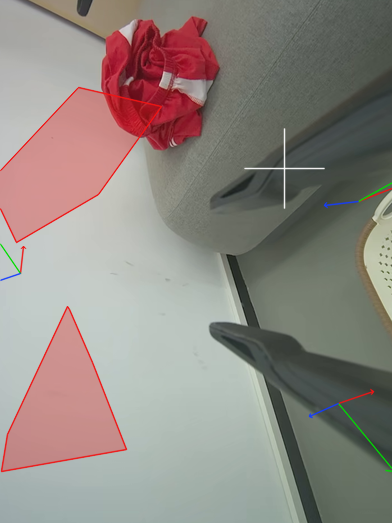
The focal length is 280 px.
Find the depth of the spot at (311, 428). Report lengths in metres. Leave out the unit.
0.526
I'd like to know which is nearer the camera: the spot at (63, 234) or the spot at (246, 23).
spot at (246, 23)
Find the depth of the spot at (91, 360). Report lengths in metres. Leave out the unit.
0.459
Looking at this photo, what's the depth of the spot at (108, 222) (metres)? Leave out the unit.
0.651
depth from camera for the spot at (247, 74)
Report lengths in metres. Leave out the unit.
0.378
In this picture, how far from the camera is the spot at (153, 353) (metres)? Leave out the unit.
0.518
